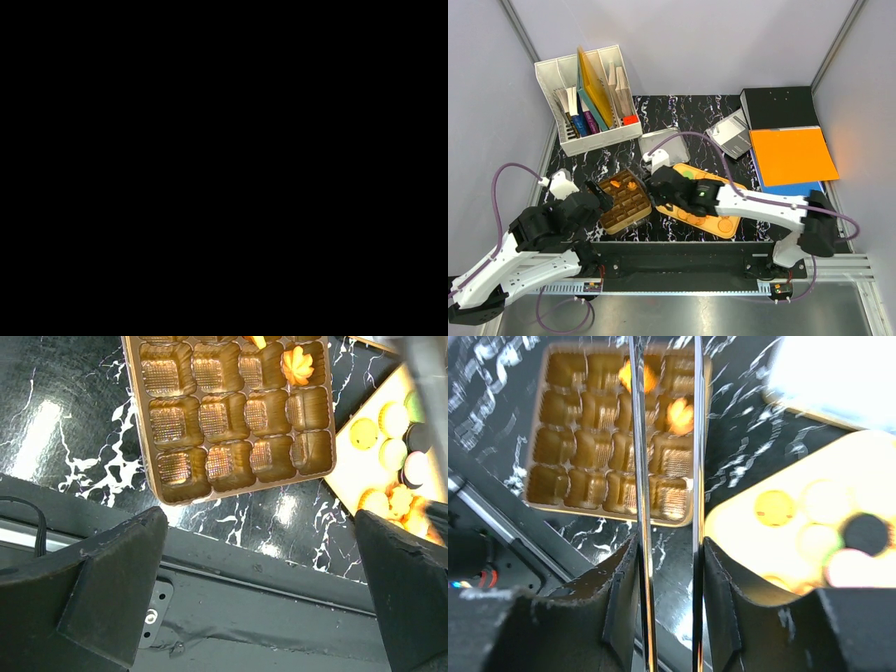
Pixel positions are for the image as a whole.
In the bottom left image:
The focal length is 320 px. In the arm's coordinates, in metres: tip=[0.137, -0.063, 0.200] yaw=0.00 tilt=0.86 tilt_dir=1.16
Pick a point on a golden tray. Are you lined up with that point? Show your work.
Golden tray: pixel (179, 469)
Where the gripper would land if lowered vertically: (186, 478)
Gap right in the image ~ -0.006 m
Gap up in the image ~ 0.009 m
Image right, in the arm's axes = (cos(yaw), sin(yaw)) = (cos(0.00), sin(0.00)) = (1.000, 0.000)
Image up, in the arm's axes = (-sin(yaw), cos(yaw)) = (0.000, 1.000)
Move = gap right * image right + gap up * image up = -0.006 * (1.000, 0.000) + 0.009 * (0.000, 1.000) = (-0.006, 0.009) m
Goal = tip + move = (0.137, -0.063) + (-0.006, 0.009) = (0.131, -0.054) m
Distance to move = sqrt((-0.006)**2 + 0.009**2) = 0.011 m
Lined up (within 0.02 m)? 0.011 < 0.02, so yes
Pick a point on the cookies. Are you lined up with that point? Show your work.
Cookies: pixel (390, 443)
Where the gripper would land if lowered vertically: (186, 478)
Gap right in the image ~ 0.268 m
Gap up in the image ~ 0.036 m
Image right, in the arm's axes = (cos(yaw), sin(yaw)) = (cos(0.00), sin(0.00)) = (1.000, 0.000)
Image up, in the arm's axes = (-sin(yaw), cos(yaw)) = (0.000, 1.000)
Move = gap right * image right + gap up * image up = 0.268 * (1.000, 0.000) + 0.036 * (0.000, 1.000) = (0.268, 0.036) m
Goal = tip + move = (0.137, -0.063) + (0.268, 0.036) = (0.405, -0.027) m
Distance to move = sqrt(0.268**2 + 0.036**2) = 0.270 m
Lined up (within 0.02 m)? 0.270 >= 0.02, so no
